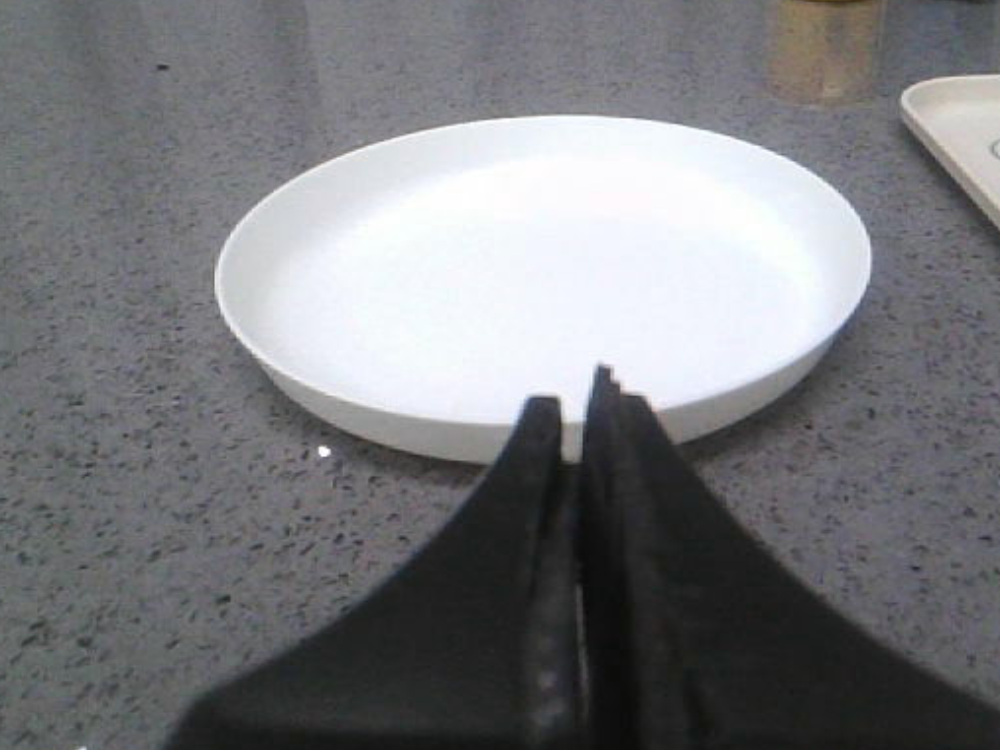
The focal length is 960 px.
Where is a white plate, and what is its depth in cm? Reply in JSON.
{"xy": [441, 276], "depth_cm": 29.9}
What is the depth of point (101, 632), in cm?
18.1
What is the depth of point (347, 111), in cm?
44.5
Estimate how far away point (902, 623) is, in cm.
18.0
